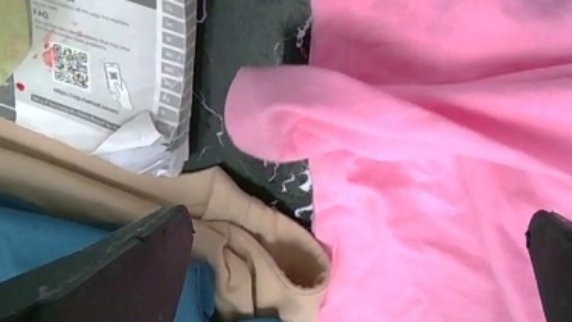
(1) If a spotlight crossed the photo starting at the left edge, would it light the pink t-shirt @ column 476, row 92 before or after lighting the centre?
Solution: after
(2) If the camera pans right, does the pink t-shirt @ column 476, row 92 leave the frame earlier or later than whatever is at the centre right now?
Solution: later
